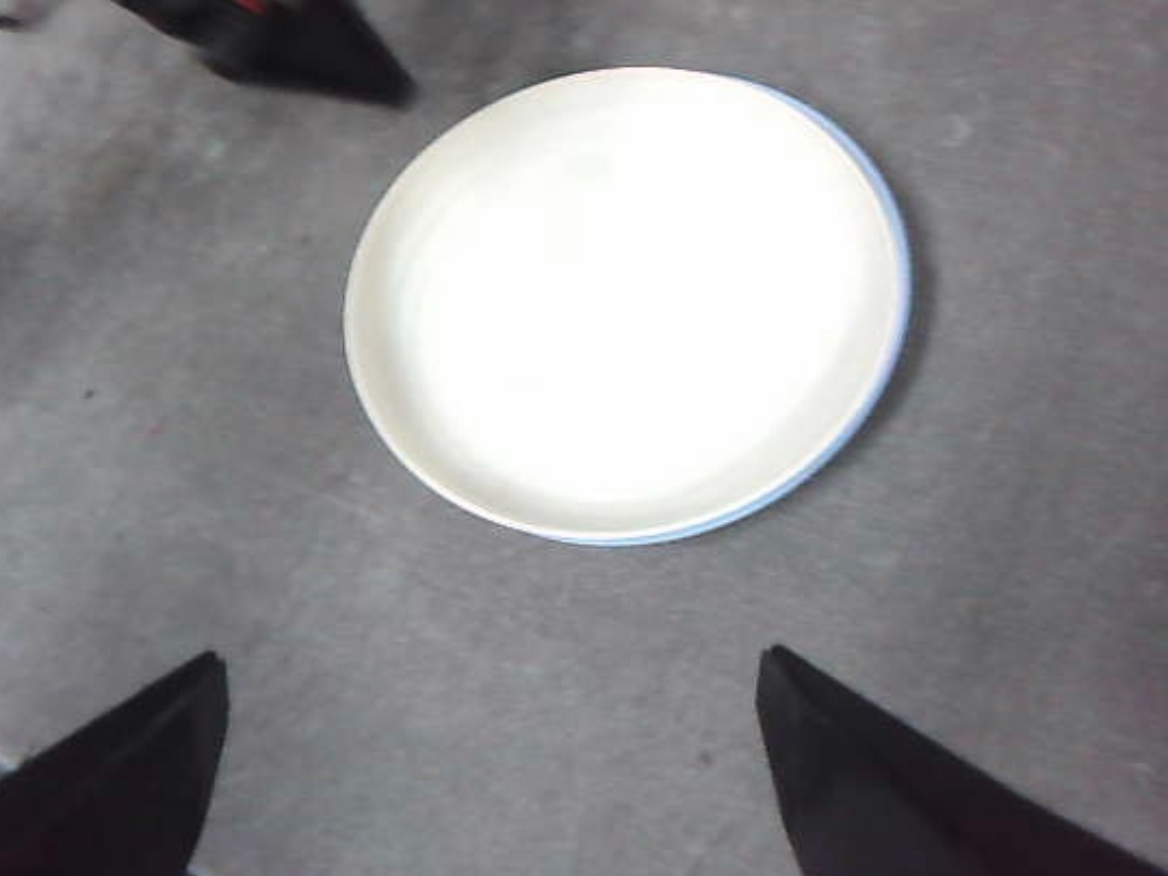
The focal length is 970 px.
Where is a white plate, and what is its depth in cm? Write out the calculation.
Position in the image: (627, 300)
Edge pixels: (345, 306), (906, 306)
Span in the image = 906 - 345 = 561 px
Real span ≈ 21.7 cm
Depth = focal length × real span / span in the image = 970 × 21.7 / 561 = 37.5 cm
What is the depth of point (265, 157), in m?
0.47
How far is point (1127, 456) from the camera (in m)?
0.33
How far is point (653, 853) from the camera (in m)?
0.32
